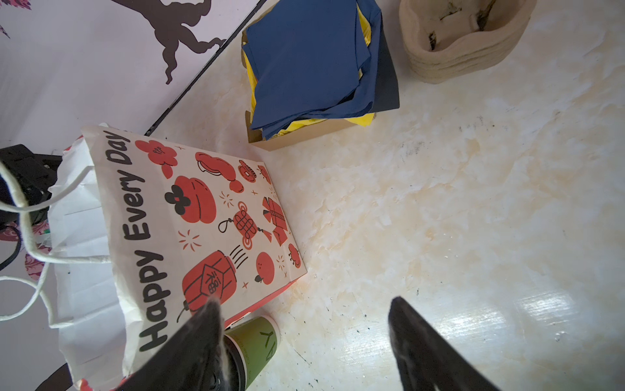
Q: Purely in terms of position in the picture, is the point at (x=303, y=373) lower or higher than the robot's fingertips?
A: lower
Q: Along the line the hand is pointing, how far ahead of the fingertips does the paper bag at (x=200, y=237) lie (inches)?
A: 4.5
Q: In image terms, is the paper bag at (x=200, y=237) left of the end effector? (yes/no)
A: yes
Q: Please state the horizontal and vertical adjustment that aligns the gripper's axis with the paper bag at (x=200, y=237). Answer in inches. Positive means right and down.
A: (-4.0, 2.1)
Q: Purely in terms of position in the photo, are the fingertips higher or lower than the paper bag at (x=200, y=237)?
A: lower
